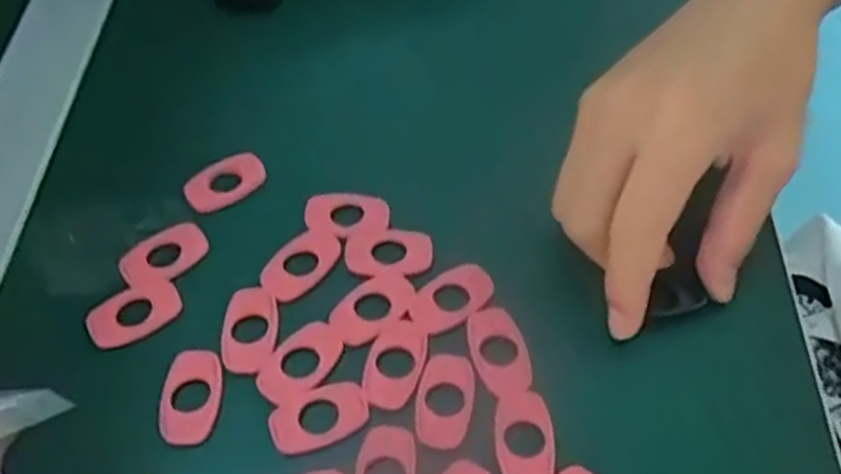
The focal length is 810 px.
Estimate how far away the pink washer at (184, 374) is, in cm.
27.1
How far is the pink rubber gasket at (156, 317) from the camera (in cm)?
29.2
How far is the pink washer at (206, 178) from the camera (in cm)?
32.9
